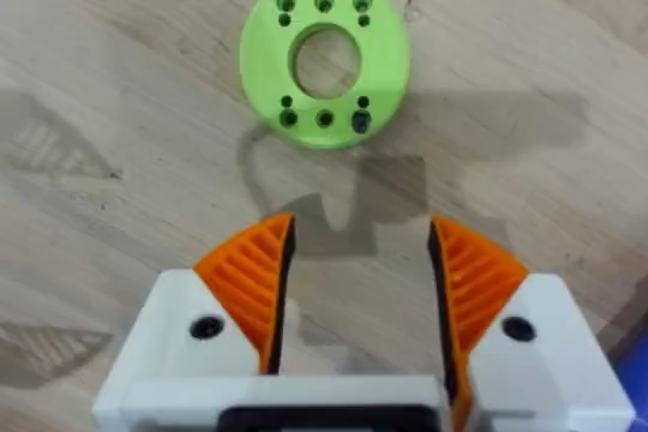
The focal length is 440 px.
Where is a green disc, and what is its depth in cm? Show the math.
Pixel: (325, 124)
Endpoints: (241, 74), (408, 74)
Span in the image = 408 - 241 = 167 px
Actual span ≈ 8.6 cm
Depth = focal length * actual span / span in the image = 440 * 8.6 / 167 = 22.7 cm
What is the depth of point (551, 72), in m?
0.244
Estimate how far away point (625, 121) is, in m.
0.249
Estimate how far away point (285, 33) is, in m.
0.222
